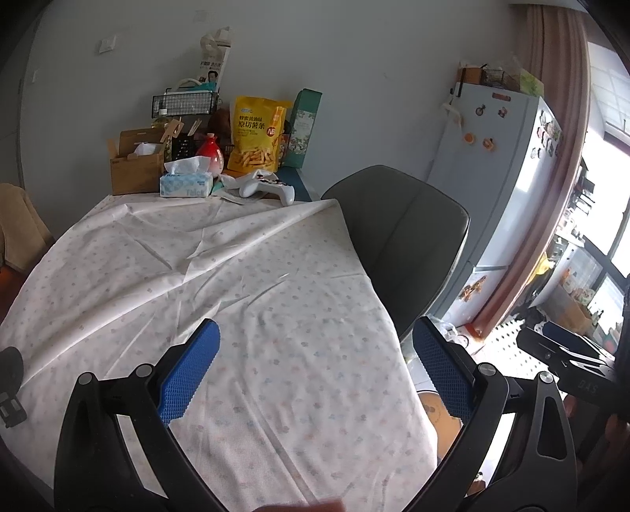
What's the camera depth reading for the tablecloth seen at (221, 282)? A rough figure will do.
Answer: 36 centimeters
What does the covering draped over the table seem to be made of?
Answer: Patterned fabric
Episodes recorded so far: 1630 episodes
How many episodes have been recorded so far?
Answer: 1630 episodes
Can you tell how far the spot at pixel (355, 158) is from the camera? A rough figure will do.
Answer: 110 centimeters
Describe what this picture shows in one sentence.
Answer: A gripper with blue pads reaches over a table draped in a pale patterned cloth, with snacks and tissues at the far end and a chair and fridge to the right.
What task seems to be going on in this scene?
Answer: A two-fingered gripper is being held open over a covered table, perhaps to handle the cloth.
